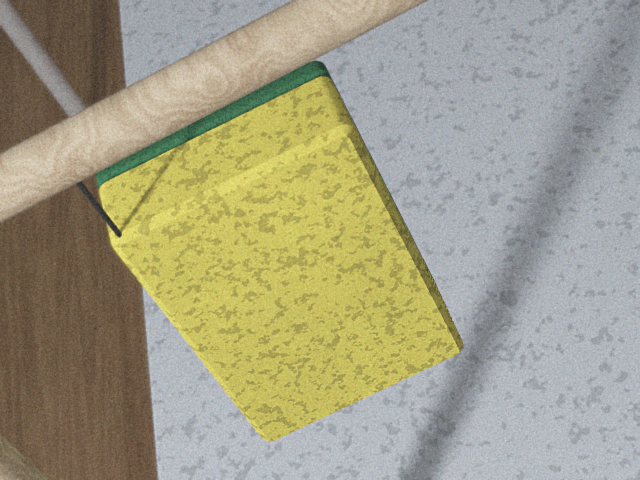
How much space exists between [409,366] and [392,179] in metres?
0.324

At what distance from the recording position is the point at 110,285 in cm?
175.6

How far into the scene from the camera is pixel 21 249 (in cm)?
186.4

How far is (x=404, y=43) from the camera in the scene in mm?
781

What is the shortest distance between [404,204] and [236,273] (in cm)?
35.6

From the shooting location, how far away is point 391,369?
40.1 centimetres

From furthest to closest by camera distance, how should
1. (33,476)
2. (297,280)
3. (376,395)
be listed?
(376,395)
(33,476)
(297,280)

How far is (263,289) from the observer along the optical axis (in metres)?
0.363

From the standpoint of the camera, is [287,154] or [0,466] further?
[0,466]

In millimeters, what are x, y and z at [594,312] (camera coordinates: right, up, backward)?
(126, -33, -620)

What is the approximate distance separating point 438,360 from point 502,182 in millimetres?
298

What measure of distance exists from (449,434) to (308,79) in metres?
0.297

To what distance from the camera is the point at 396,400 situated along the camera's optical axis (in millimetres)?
631

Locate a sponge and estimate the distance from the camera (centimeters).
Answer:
(280, 254), 35.5 centimeters

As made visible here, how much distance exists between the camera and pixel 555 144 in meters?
0.691

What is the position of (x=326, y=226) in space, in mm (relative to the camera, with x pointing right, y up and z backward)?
(2, 4, -353)

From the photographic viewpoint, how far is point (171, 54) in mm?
855

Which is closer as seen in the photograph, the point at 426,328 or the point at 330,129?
the point at 330,129
